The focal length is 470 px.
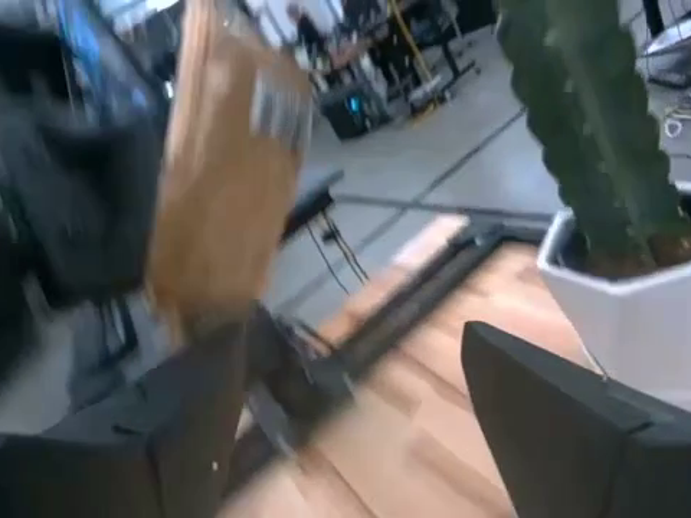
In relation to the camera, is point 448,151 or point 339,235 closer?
point 339,235

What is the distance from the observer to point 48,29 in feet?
0.582

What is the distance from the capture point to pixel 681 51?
101.05 inches

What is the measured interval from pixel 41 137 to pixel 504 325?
1.703 ft

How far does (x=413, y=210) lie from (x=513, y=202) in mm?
699

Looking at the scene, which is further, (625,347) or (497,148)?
(497,148)

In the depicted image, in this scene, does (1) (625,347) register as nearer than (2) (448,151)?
Yes

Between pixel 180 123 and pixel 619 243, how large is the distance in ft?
1.151

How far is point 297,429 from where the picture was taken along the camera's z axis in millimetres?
568

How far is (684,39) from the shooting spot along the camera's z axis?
2.522m

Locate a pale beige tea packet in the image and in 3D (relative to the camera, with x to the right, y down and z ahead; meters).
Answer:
(223, 158), at (-0.028, -0.023, 0.106)

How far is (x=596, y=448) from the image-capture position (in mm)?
67

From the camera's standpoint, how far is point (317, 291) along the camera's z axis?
2.750 m

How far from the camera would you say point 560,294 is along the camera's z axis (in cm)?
38.7

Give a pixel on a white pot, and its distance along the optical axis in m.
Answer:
[642,274], 0.350 m

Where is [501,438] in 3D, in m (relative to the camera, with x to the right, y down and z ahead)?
(0.030, 0.035, 0.092)

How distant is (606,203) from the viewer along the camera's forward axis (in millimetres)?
336

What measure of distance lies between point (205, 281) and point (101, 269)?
44 millimetres

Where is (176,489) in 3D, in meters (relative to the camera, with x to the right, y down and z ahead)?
(-0.024, 0.033, 0.064)
